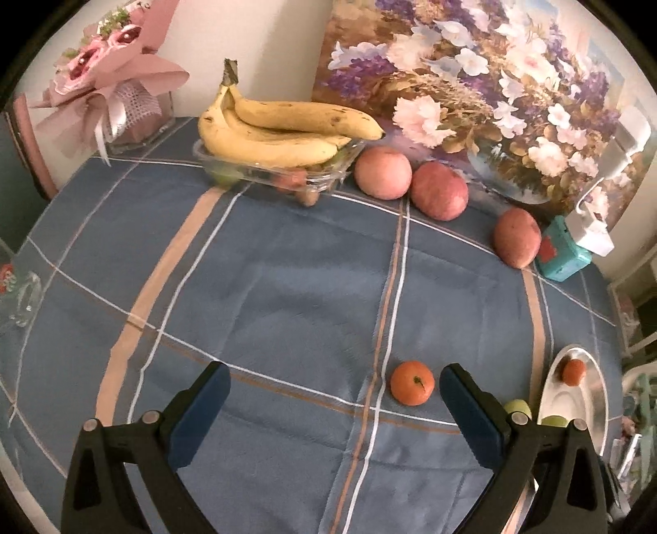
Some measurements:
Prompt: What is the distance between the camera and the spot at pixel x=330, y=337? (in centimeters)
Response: 20.7 centimeters

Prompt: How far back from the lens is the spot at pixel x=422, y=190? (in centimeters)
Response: 27.5 centimeters

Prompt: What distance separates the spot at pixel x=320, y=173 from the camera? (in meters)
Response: 0.226 meters

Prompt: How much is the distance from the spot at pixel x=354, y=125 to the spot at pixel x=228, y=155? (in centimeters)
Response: 13.5 centimeters

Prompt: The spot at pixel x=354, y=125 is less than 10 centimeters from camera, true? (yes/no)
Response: no

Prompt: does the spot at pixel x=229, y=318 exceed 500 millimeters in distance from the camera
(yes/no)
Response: no

